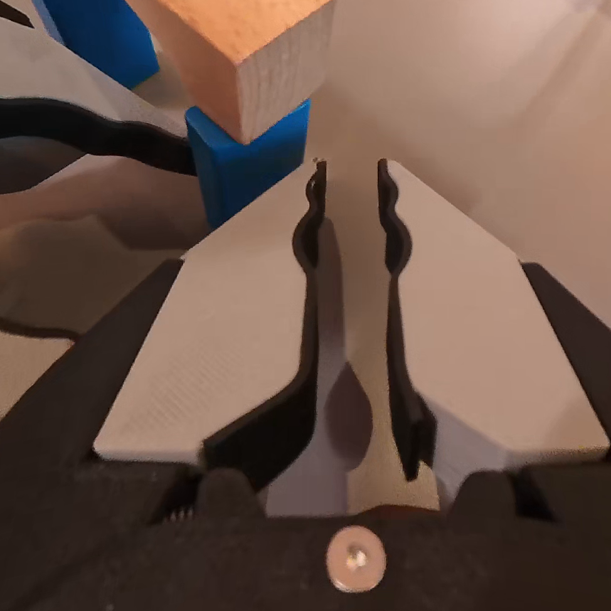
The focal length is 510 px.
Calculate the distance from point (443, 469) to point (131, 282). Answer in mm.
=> roughly 125 millimetres
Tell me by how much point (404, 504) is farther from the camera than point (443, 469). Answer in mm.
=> roughly 81 millimetres
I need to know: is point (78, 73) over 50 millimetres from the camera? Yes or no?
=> yes
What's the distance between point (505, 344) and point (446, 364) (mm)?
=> roughly 10 millimetres
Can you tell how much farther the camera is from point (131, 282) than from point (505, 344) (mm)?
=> roughly 93 millimetres
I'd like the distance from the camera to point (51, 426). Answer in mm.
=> roughly 74 millimetres
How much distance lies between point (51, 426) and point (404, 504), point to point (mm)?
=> roughly 112 millimetres
